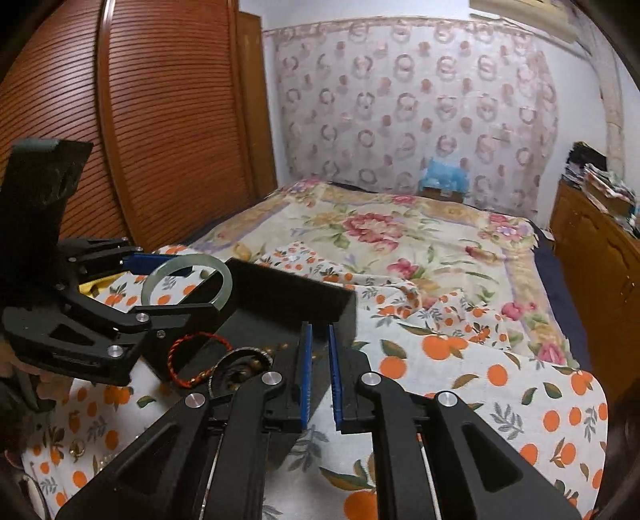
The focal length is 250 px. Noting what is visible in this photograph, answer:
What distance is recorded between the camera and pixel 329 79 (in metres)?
1.553

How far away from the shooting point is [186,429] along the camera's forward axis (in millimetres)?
51

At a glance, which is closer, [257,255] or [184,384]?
[184,384]

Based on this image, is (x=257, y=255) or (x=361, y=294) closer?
(x=361, y=294)

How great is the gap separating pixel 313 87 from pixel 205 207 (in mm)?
1447

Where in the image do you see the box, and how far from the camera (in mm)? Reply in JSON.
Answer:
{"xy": [287, 292], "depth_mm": 209}

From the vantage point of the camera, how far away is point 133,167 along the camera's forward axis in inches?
25.66

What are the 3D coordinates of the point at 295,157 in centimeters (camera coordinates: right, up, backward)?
(-22.1, 103.7, -211.1)

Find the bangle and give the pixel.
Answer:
(188, 262)

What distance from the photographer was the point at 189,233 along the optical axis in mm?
980

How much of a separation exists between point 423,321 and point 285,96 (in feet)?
7.069

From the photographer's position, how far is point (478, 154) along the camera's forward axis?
4.591 feet

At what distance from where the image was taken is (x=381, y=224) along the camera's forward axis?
1.014 m

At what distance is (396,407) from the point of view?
65 millimetres

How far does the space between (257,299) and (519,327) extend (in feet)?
2.169

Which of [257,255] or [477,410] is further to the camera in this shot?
[257,255]

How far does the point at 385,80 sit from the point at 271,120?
1.058 m

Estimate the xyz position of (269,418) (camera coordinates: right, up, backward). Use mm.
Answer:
(-15, -46, -65)

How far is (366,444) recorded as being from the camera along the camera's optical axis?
0.441ft

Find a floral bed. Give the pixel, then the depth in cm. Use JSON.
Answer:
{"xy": [400, 240], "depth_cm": 89.6}
